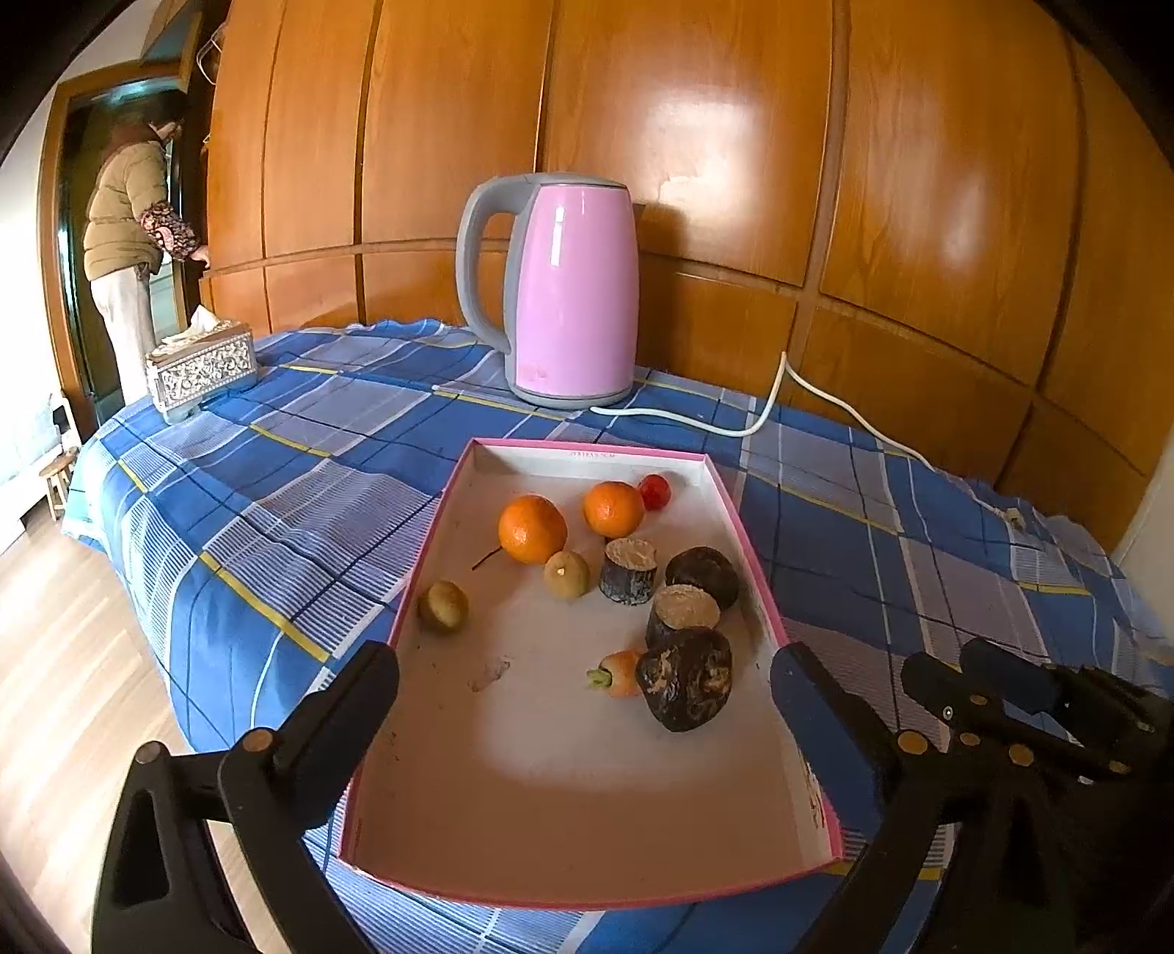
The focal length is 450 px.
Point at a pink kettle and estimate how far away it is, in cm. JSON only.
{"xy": [572, 263], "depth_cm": 38.1}
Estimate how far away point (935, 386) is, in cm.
45.1
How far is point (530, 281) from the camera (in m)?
0.396
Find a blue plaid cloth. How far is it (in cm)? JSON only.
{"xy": [263, 528], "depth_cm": 27.8}
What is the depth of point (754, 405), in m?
0.524
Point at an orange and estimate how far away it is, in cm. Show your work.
Position in the image: (532, 528)
Endpoints: (510, 502), (551, 555)
Apparent span = sqrt((551 - 510)**2 + (555 - 502)**2) = 67 px
Actual span ~ 3.9 cm
Depth = focal length * actual span / apparent span = 450 * 3.9 / 67 = 26.2 cm
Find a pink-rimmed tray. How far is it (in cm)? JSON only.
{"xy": [507, 783], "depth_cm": 16.5}
